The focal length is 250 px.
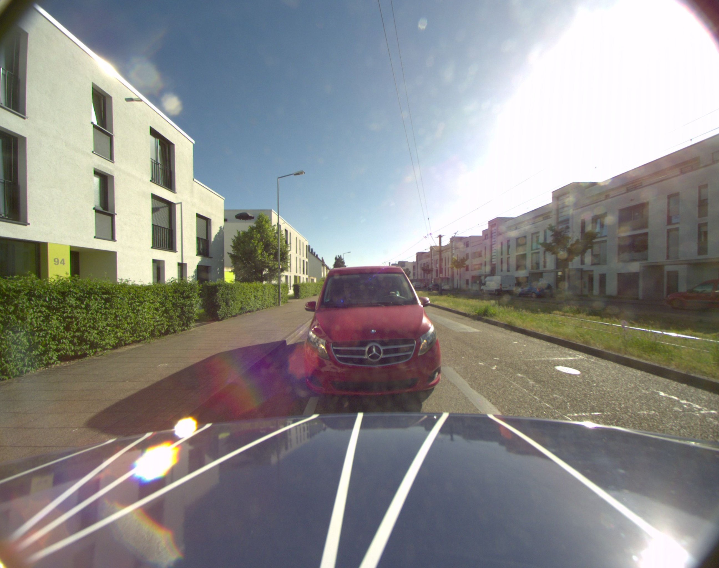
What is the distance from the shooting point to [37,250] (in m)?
7.09

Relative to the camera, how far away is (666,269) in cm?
2076

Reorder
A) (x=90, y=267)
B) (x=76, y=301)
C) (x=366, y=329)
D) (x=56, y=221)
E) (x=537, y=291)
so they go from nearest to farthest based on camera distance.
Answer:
(x=366, y=329) → (x=76, y=301) → (x=56, y=221) → (x=90, y=267) → (x=537, y=291)

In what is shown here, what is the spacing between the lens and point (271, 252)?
16979 millimetres

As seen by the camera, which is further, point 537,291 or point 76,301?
point 537,291

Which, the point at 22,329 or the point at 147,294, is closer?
the point at 22,329

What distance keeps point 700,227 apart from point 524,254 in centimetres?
2110

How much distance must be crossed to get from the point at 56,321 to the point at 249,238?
13.3m

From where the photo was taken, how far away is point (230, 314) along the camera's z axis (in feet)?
34.0

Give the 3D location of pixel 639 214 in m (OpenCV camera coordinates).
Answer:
(26.38, -6.86, 23.93)

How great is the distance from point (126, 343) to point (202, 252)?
34.5 ft

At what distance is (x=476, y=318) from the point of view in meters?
10.0

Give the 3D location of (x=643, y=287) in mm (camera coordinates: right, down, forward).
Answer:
(22027, 82, 19705)

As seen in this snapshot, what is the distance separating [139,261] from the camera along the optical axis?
10.2m

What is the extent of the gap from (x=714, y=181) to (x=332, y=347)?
30588 millimetres

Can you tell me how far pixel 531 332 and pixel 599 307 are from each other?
1348 cm

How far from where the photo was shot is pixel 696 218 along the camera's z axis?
18925 millimetres

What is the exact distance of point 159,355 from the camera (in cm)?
561

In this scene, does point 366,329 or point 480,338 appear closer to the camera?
point 366,329

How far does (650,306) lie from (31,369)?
2713 centimetres

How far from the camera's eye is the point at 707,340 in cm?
673

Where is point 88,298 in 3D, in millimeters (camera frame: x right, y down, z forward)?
(-5196, 211, 4816)

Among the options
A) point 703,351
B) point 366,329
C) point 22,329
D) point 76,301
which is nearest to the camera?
point 366,329
